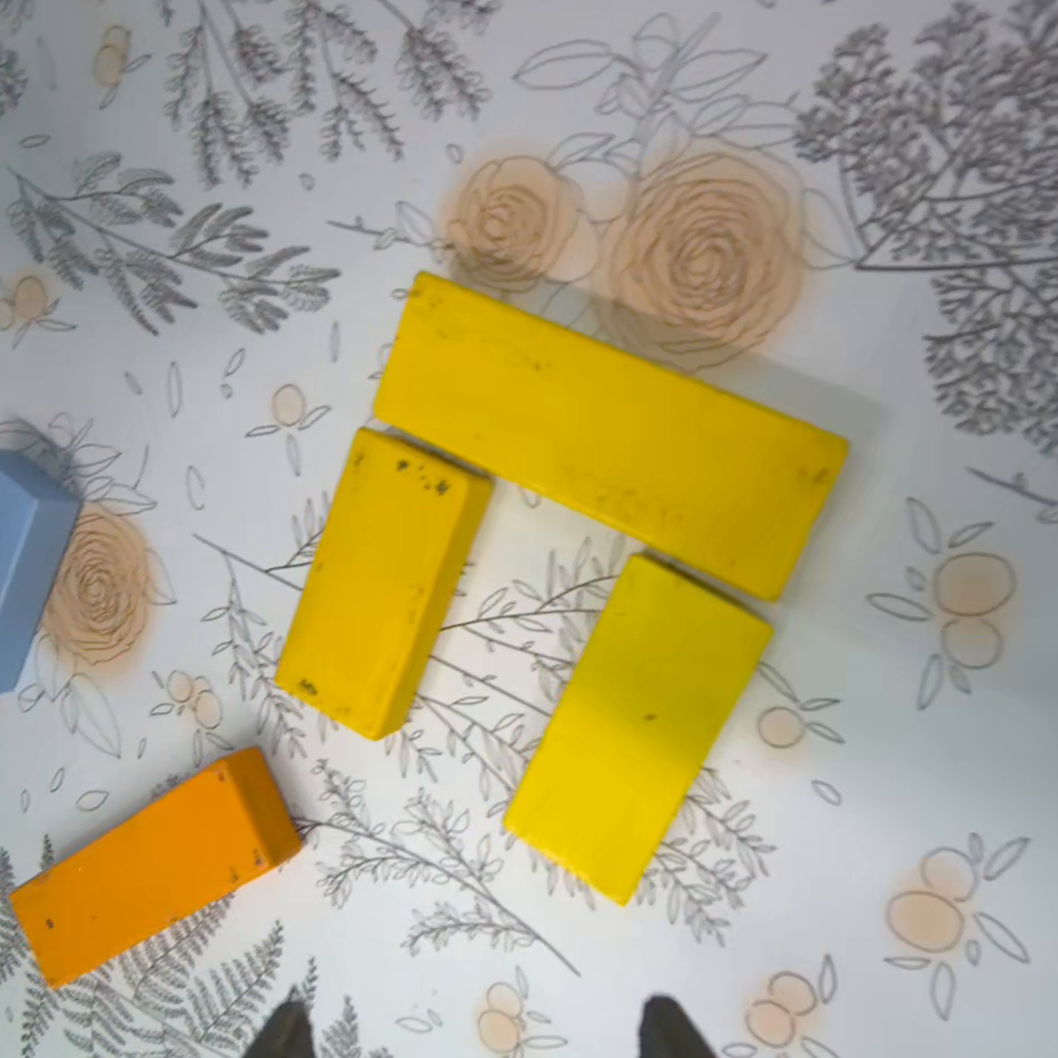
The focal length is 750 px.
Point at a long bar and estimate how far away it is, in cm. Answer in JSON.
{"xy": [612, 433], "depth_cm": 14.3}
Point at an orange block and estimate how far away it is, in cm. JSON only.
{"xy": [157, 864], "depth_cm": 19.0}
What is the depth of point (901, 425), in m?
0.140
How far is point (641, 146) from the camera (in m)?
0.151
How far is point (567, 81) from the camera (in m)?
0.155
